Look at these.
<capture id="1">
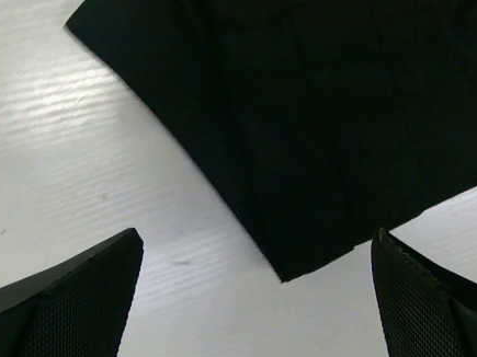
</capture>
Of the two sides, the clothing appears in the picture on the right.
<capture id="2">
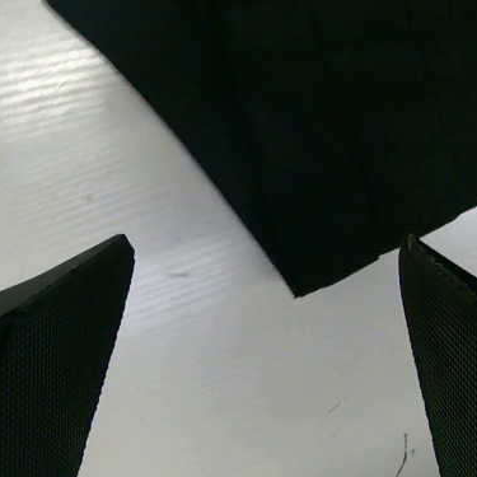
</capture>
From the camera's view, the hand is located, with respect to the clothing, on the left.
